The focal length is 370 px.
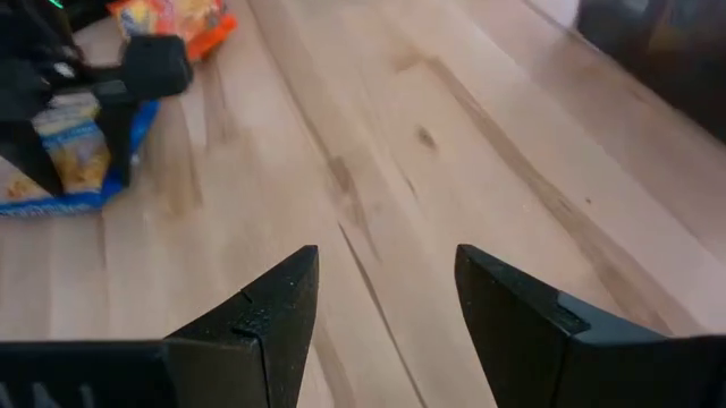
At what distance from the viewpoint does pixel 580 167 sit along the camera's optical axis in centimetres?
23.5

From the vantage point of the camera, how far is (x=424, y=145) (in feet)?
0.88

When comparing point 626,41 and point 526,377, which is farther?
point 626,41

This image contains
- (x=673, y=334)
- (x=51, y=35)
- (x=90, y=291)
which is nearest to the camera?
(x=673, y=334)

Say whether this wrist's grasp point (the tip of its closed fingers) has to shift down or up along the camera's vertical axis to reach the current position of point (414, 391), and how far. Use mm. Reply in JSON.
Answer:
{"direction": "down", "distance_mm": 82}

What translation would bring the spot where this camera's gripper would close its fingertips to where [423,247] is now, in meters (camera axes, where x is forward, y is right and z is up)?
(0.123, 0.029, -0.009)

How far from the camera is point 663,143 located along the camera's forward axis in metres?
0.23

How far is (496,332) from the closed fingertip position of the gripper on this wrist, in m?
0.03

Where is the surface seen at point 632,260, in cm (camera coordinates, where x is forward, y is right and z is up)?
(20.4, 15.1, -3.2)

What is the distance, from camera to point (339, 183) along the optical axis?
26.8 cm

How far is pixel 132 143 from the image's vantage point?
0.28m

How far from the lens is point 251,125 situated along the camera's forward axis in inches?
12.29

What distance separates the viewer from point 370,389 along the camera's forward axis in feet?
0.66

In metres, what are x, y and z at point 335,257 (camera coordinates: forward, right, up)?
(0.241, -0.017, -0.035)

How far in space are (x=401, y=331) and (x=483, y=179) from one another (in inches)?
4.40

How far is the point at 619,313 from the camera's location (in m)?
0.19

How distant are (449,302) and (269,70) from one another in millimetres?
258

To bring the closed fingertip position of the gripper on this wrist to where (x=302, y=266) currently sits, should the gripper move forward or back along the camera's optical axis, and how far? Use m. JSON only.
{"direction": "back", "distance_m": 0.021}

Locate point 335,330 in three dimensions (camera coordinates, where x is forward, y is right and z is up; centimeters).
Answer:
(22.0, -1.6, -7.6)

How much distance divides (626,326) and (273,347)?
0.200 feet

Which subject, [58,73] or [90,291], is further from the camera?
[90,291]

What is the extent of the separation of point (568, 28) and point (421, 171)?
16.9 centimetres

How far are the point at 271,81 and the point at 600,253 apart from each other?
11.25 inches

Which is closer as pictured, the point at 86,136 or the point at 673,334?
the point at 673,334

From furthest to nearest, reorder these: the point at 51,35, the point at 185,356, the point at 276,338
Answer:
the point at 51,35, the point at 276,338, the point at 185,356

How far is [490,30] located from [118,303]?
35.5 cm

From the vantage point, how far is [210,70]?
14.12 inches
